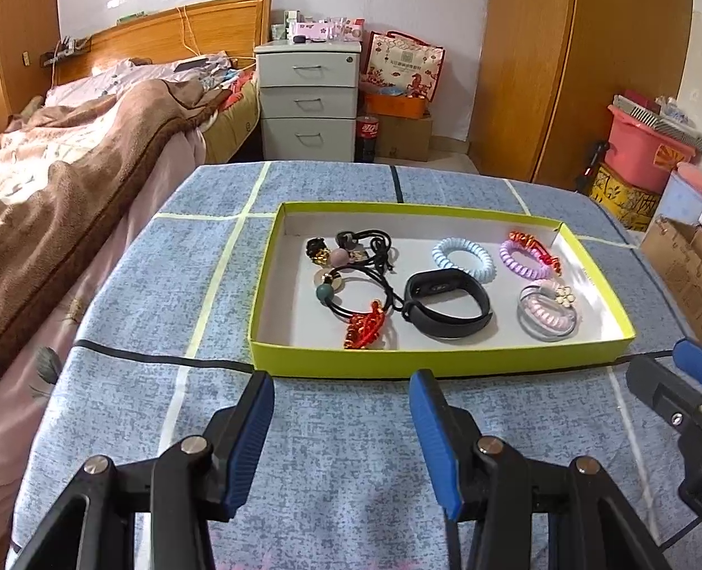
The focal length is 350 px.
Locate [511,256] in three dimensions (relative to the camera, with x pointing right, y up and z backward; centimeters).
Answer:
(15.2, 2.7, -30.1)

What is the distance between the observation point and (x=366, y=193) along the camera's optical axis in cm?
36.1

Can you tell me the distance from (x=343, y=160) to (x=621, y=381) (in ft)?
4.42

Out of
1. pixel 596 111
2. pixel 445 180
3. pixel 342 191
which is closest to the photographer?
pixel 342 191

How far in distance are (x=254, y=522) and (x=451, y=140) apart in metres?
1.92

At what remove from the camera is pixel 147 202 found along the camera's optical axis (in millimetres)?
556

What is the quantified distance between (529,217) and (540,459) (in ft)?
0.73

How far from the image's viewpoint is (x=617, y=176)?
0.82 m

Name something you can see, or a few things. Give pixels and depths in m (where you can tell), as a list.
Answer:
- red ornament [365, 333]: 0.208 m
- flower [565, 296]: 0.235 m
- grey nightstand [309, 101]: 1.187 m
- brown blanket [37, 196]
- purple coil tie [525, 257]
- shallow green tray [435, 359]: 0.187 m

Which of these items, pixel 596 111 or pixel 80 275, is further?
pixel 596 111

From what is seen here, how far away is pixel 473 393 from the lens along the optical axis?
19.8 centimetres

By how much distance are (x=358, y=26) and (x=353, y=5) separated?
18.7 centimetres

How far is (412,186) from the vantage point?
1.235 ft

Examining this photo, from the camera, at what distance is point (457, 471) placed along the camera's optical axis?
7.0cm

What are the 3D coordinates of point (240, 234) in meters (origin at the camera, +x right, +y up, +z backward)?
(-0.100, 0.046, -0.298)

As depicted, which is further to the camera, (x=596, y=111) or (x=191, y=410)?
(x=596, y=111)

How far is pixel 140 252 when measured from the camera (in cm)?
27.5

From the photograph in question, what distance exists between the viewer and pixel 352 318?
0.721ft
